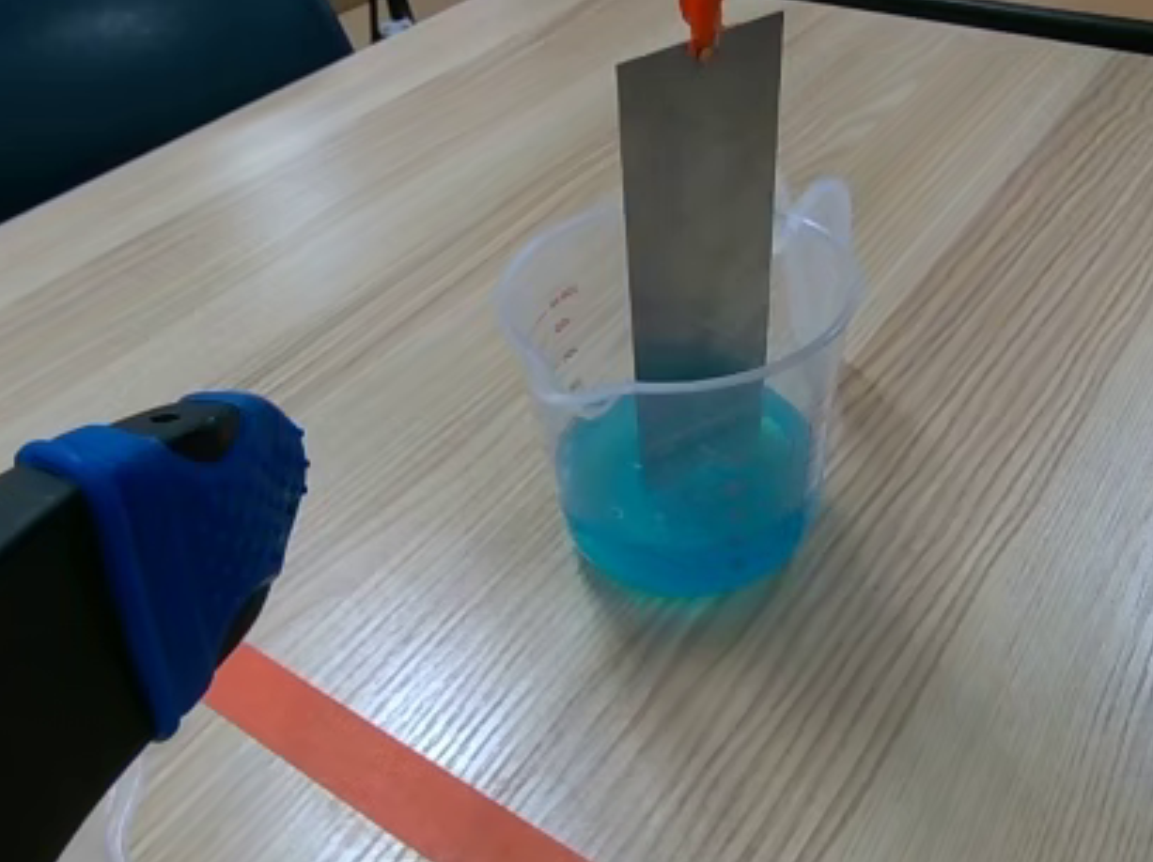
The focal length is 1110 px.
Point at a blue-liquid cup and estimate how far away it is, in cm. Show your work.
Location: (697, 525)
Edge pixels: (540, 412), (837, 381)
Span in pixels = √((837 − 540)² + (412 − 381)²) = 299 px
Physical span ≈ 7.7 cm
Distance from the camera = focal length × physical span / span in pixels = 1110 × 7.7 / 299 = 28.6 cm
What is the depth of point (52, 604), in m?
0.08
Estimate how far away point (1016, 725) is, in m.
0.27
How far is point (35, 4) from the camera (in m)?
0.61
